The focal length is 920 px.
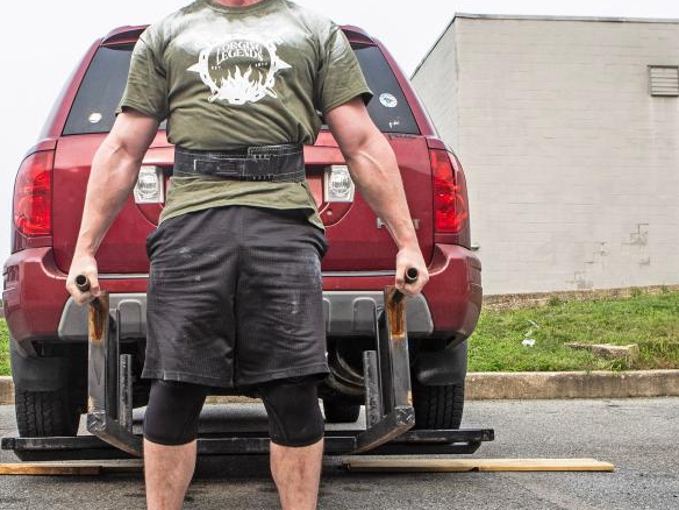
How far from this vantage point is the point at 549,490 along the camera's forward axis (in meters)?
3.77

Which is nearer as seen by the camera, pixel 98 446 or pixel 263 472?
pixel 98 446

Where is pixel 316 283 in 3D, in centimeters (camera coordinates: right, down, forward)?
(-6, 8, 245)

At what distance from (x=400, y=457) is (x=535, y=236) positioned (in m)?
16.5

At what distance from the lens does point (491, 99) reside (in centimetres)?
2065

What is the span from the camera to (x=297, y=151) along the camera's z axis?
2537mm

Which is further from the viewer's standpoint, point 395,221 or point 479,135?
point 479,135

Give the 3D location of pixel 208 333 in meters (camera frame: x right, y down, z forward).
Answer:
(-0.34, 0.20, 2.36)

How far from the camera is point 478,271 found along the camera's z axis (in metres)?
3.56

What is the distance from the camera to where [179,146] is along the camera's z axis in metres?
2.50

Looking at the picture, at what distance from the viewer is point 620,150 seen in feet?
69.5

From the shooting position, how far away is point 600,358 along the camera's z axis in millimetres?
8611

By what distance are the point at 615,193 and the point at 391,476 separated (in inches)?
711

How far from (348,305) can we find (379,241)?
11.5 inches

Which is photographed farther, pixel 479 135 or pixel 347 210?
pixel 479 135

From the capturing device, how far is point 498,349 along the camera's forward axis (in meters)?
9.26

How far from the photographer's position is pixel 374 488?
3.81 m

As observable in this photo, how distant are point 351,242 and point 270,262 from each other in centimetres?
99

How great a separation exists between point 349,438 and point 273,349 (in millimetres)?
952

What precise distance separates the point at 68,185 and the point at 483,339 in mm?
7442

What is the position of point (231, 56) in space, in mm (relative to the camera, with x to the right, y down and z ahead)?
(-294, -541, 2486)

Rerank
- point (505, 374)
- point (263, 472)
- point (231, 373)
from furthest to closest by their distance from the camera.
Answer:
point (505, 374) → point (263, 472) → point (231, 373)

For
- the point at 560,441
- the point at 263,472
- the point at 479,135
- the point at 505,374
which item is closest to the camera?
the point at 263,472
